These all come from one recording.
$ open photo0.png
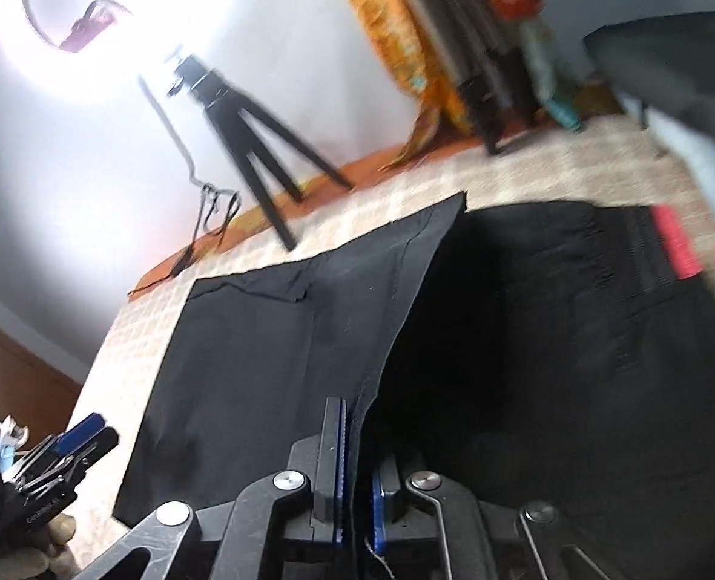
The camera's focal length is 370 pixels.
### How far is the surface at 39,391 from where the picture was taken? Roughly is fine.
Its depth is about 106 cm.

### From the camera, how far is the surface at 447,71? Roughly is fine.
Roughly 23 cm.

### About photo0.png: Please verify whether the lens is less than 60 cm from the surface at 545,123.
Yes.

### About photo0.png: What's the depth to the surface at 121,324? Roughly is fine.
It's about 53 cm away.

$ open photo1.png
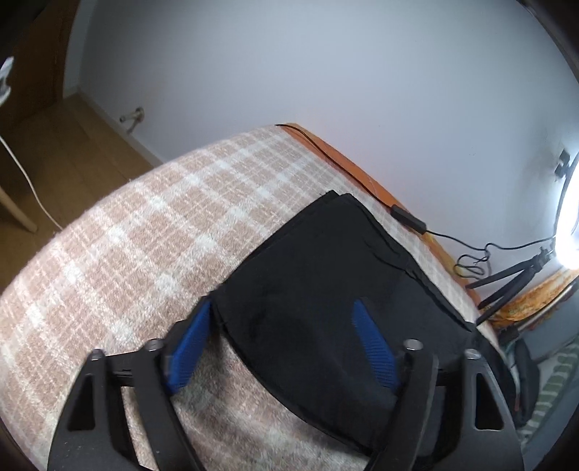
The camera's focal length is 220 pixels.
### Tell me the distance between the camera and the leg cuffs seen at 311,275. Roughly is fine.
Somewhere near 15 cm.

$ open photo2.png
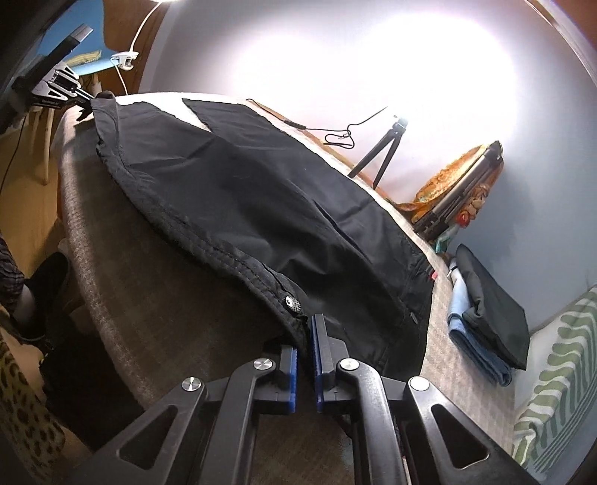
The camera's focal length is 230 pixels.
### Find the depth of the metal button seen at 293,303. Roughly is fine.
About 11 cm from the camera.

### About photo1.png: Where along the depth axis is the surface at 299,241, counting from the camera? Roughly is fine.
That's 17 cm.

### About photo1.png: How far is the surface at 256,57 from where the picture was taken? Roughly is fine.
Estimated at 27 cm.

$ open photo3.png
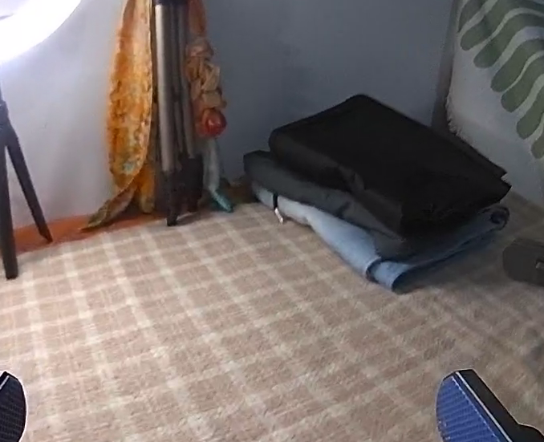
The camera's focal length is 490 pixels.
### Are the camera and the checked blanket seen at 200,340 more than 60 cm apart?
No.

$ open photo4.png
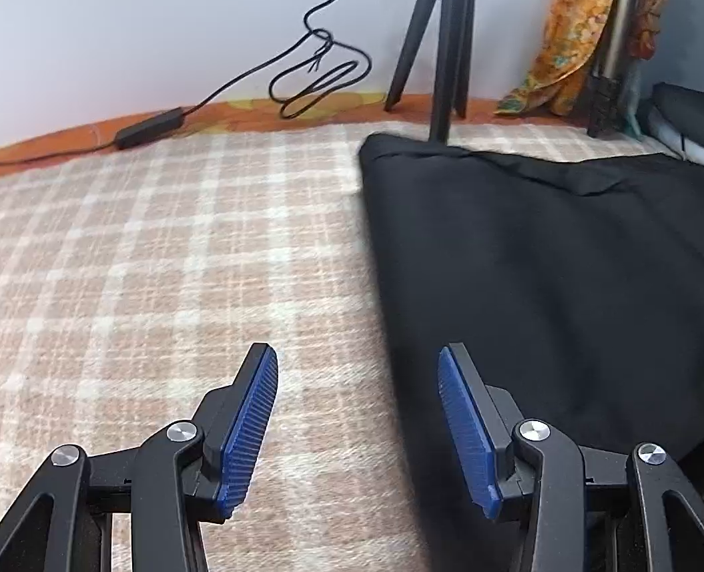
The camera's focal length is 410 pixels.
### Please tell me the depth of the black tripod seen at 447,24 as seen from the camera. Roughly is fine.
The black tripod seen at 447,24 sits about 24 cm away.

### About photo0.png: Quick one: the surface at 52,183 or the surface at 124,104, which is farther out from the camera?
It would be the surface at 52,183.

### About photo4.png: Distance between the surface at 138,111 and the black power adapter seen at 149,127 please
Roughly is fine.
Roughly 4 cm.

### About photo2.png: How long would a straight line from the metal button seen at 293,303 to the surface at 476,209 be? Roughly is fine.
Around 51 cm.

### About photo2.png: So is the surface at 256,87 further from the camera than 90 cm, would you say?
No.

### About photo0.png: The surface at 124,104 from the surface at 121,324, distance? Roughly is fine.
Roughly 36 cm.

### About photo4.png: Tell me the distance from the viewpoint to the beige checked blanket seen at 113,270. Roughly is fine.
It's roughly 20 cm from the lens.

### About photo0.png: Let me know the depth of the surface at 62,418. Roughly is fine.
It's about 111 cm away.

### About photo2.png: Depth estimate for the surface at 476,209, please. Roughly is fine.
About 40 cm from the camera.

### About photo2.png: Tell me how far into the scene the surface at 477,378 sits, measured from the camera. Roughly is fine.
I'd say 27 cm.

